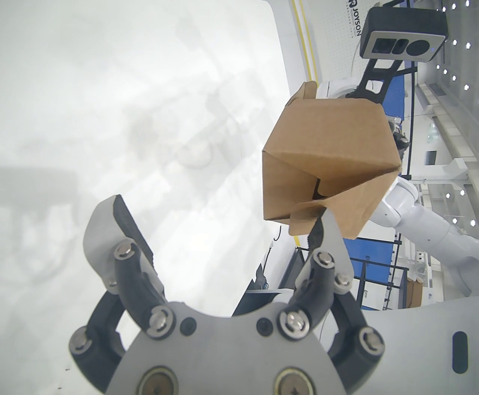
Edge to edge, the carton at pixel column 331, row 154 spans 0.084 metres.
The carton at pixel column 331, row 154 sits 0.107 metres from the camera.
The maximum extent of the carton at pixel column 331, row 154 is roughly 0.135 metres.
